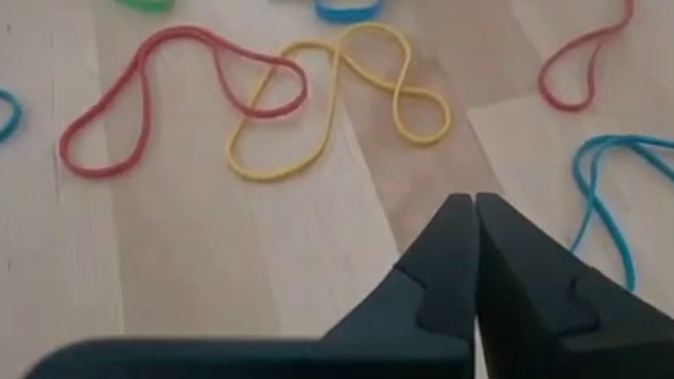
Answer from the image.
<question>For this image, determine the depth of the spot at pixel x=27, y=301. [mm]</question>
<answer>204 millimeters</answer>
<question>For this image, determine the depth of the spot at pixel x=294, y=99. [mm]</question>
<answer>244 millimeters</answer>
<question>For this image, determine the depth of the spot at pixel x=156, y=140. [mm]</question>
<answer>235 millimeters</answer>
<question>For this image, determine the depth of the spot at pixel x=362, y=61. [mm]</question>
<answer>254 millimeters</answer>
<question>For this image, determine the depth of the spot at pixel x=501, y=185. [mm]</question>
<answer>223 millimeters</answer>
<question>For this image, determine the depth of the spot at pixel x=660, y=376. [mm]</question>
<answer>40 millimeters</answer>
